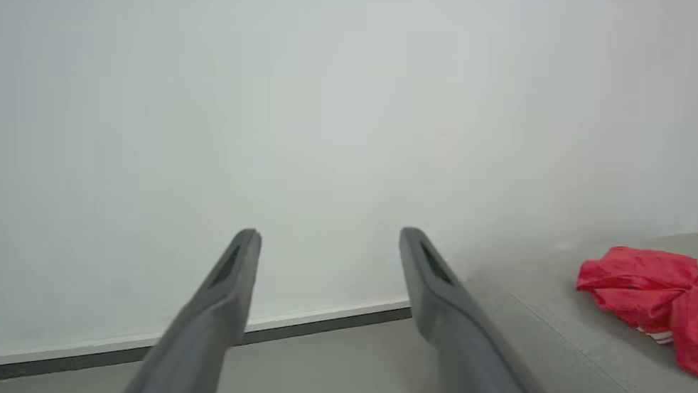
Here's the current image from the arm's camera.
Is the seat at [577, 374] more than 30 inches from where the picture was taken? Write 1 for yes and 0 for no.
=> 0
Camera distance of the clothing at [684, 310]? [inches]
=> 16.9
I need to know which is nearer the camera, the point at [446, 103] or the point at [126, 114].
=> point at [126, 114]
